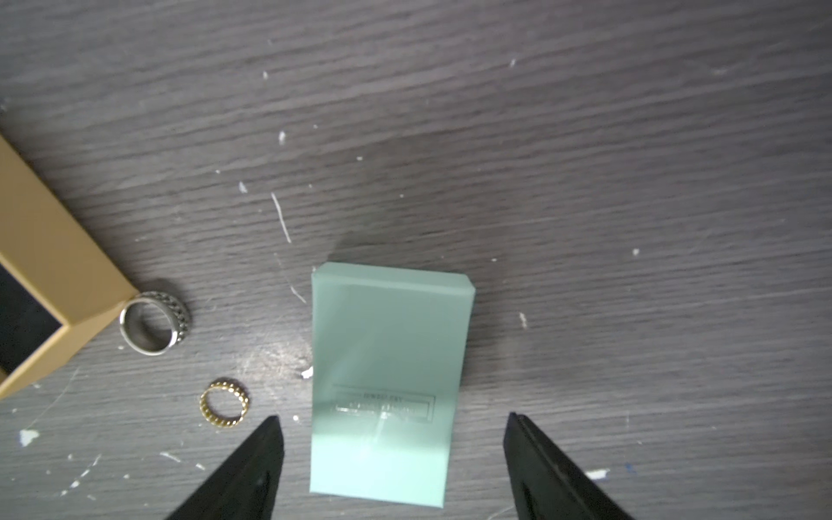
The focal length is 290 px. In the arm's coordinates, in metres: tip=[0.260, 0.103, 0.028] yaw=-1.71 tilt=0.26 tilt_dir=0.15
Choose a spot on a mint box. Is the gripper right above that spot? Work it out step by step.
Mint box: pixel (387, 350)
Going straight down, the gripper lands at: (405, 423)
Error right in the image ≈ -0.006 m
Error up in the image ≈ 0.024 m
Image right, in the arm's axes = (cos(yaw), sin(yaw)) = (cos(-1.71), sin(-1.71)) = (-0.139, -0.990)
Image up, in the arm's axes = (-sin(yaw), cos(yaw)) = (0.990, -0.139)
Move = error right · image right + error up · image up = -0.006 · (-0.139, -0.990) + 0.024 · (0.990, -0.139) = (0.025, 0.003) m
Target = tip + move = (0.260, 0.103) + (0.025, 0.003) = (0.285, 0.106) m
Length of the move = √(0.025² + 0.003²) = 0.025 m
Lined up (within 0.02 m)? 0.025 ≥ 0.02, so no
